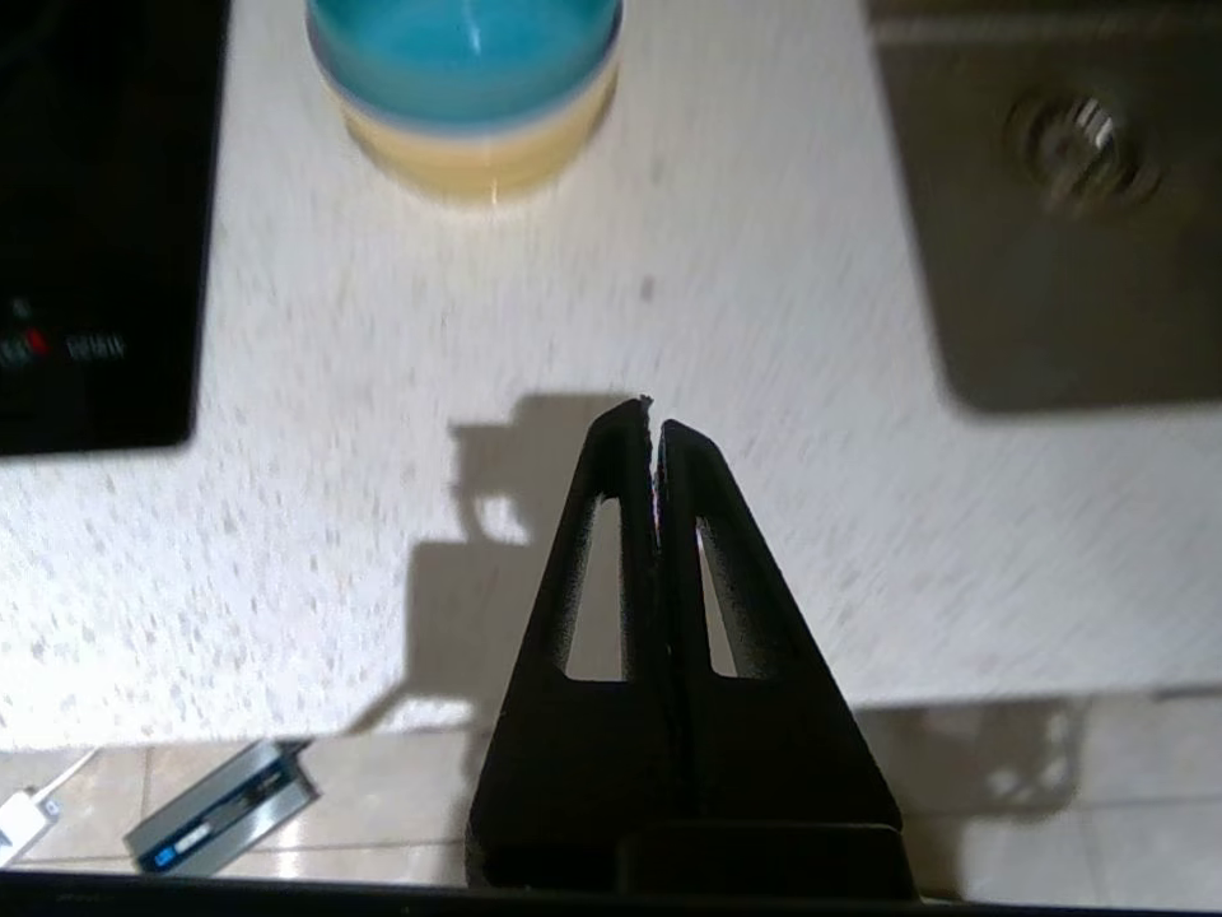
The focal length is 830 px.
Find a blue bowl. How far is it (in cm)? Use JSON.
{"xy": [441, 61], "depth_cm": 29.0}
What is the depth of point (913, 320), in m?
0.34
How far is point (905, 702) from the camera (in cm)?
29.1
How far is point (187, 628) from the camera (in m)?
0.30
